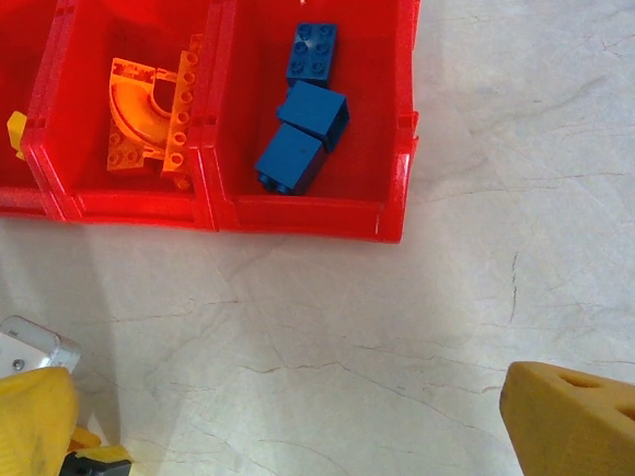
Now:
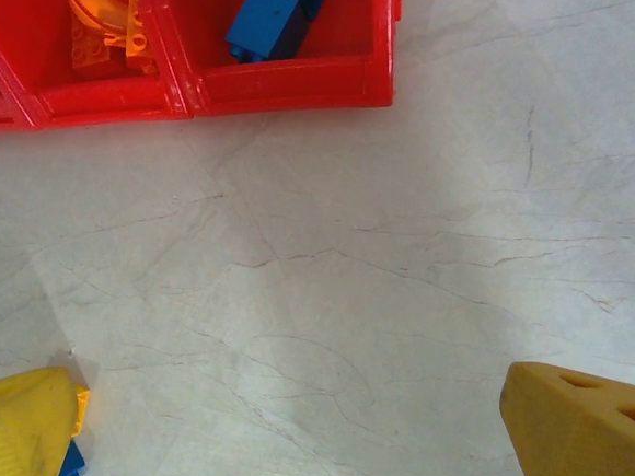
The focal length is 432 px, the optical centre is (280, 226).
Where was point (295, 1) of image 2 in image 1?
[319, 143]
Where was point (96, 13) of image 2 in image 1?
[137, 127]
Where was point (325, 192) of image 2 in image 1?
[333, 308]
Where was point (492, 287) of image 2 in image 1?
[479, 412]
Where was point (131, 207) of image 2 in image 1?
[148, 302]
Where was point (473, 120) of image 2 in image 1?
[466, 259]
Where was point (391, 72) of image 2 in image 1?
[402, 220]
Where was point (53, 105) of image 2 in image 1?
[86, 204]
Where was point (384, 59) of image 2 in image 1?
[398, 210]
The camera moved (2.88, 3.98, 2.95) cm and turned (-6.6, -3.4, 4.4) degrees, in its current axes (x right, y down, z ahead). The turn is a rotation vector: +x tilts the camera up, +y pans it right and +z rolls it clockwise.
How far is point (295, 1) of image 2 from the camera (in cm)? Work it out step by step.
Match in image 1: (319, 143)
Lens distortion: small
Corrected for the turn = (319, 143) rotated by (6.6, 3.4, -4.4) degrees = (338, 85)
Disparity in y = 85 - 1 = 84 px
Pixels from centre = 85 - 226 = -141 px
Depth = (focal length · move down - pixels from centre · move ahead) / disparity = (432 · 3.98 - (-141) · 2.95) / 84 = (1719.36 - (-415.95)) / 84 = 2135.31 / 84 = 25.4 cm
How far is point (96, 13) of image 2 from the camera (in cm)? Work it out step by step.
Match in image 1: (137, 127)
Lens distortion: small
Corrected for the turn = (137, 127) rotated by (6.6, 3.4, -4.4) degrees = (152, 86)
Disparity in y = 86 - 13 = 73 px
Pixels from centre = 86 - 226 = -140 px
Depth = (focal length · move down - pixels from centre · move ahead) / disparity = (432 · 3.98 - (-140) · 2.95) / 73 = (1719.36 - (-413)) / 73 = 2132.36 / 73 = 29.2 cm
